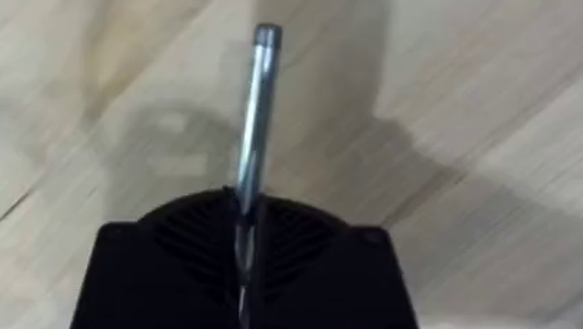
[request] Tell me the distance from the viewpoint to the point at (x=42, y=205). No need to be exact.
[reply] 25 centimeters.
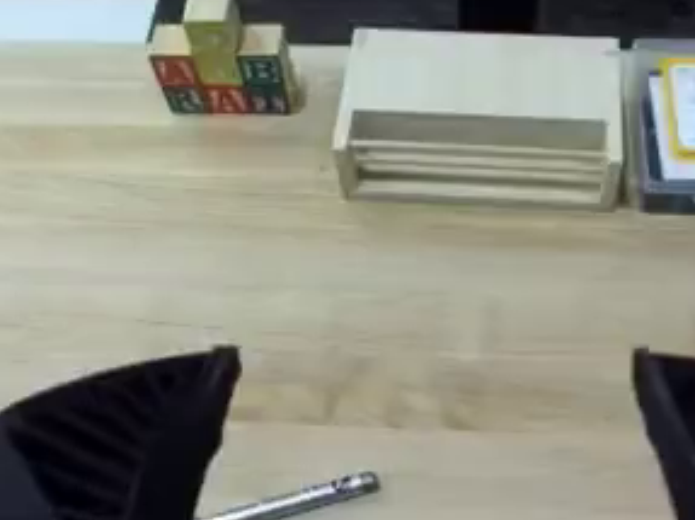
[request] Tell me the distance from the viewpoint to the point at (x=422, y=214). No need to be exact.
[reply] 59 centimeters.
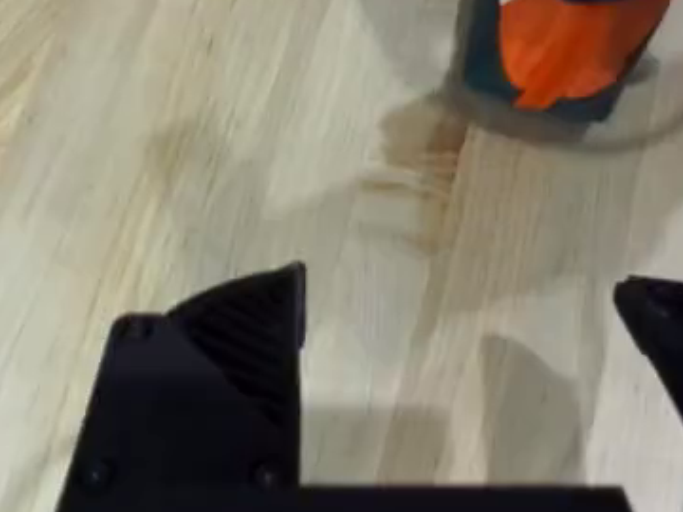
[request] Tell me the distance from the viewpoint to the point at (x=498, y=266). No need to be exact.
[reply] 35 centimeters.
